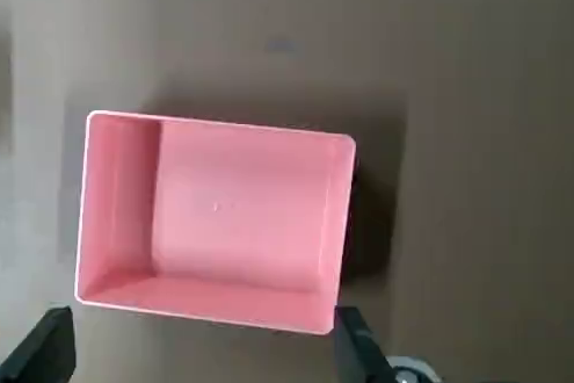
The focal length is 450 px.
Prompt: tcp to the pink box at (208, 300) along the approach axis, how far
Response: The remaining forward travel before the fingers are even with the pink box is 16 inches.

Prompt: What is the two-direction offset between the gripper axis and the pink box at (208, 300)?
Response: To line the gripper up with the pink box at (208, 300) in its own frame, it should move 1 inch to the left and 7 inches down.

